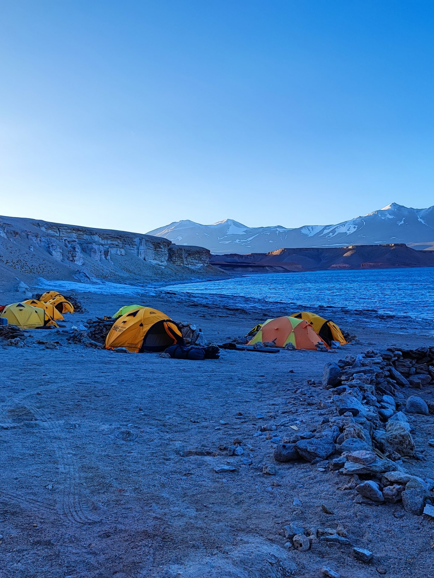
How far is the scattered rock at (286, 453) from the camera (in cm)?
478.5
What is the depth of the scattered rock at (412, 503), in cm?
357.8
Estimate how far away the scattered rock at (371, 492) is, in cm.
376.8
